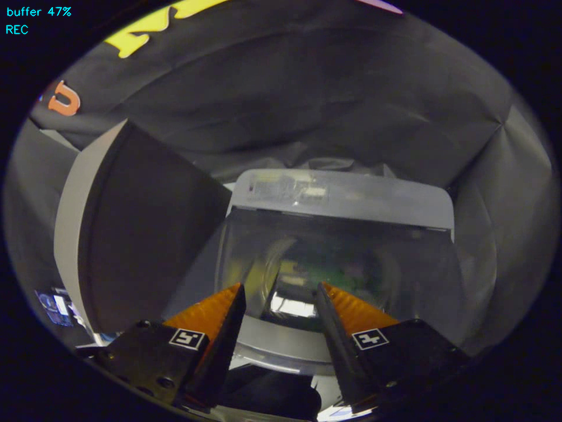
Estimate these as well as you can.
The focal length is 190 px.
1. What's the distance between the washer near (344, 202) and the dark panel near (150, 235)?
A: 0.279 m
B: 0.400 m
A: 0.279 m
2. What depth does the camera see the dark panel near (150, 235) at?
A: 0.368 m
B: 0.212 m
B: 0.212 m
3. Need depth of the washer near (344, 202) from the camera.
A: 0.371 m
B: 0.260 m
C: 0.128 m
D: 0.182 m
B: 0.260 m
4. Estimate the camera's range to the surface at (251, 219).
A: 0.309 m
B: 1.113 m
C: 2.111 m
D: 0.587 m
A: 0.309 m
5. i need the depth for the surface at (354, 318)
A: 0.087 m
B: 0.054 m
A: 0.087 m
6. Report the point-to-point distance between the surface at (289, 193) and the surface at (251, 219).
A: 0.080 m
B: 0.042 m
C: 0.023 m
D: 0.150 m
A: 0.080 m
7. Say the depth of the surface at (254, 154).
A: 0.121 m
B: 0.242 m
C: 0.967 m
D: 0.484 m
C: 0.967 m
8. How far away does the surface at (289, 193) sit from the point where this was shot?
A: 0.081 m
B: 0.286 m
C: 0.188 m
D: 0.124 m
B: 0.286 m
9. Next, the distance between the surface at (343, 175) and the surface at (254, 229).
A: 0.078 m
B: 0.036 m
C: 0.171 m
C: 0.171 m
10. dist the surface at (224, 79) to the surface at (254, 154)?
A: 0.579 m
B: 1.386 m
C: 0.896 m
A: 0.579 m
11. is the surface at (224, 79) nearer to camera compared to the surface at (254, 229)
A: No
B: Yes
A: No
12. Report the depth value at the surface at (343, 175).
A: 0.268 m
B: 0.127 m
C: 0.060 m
A: 0.268 m
